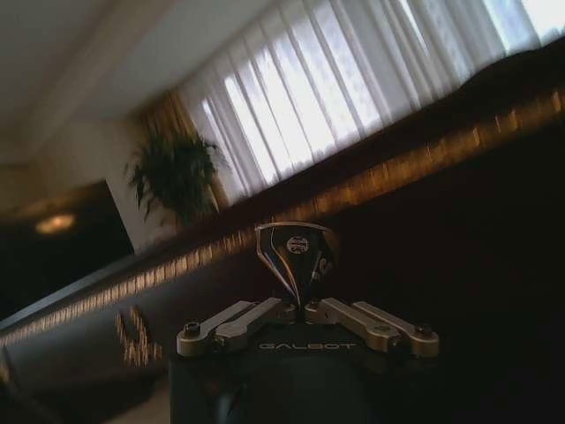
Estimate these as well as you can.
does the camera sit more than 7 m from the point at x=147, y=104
no
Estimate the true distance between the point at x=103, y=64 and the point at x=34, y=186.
1.56 m
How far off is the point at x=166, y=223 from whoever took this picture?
3.29 m
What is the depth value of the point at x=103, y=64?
2.44 m
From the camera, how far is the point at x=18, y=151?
3.15 m
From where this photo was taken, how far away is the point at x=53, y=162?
3.04 m
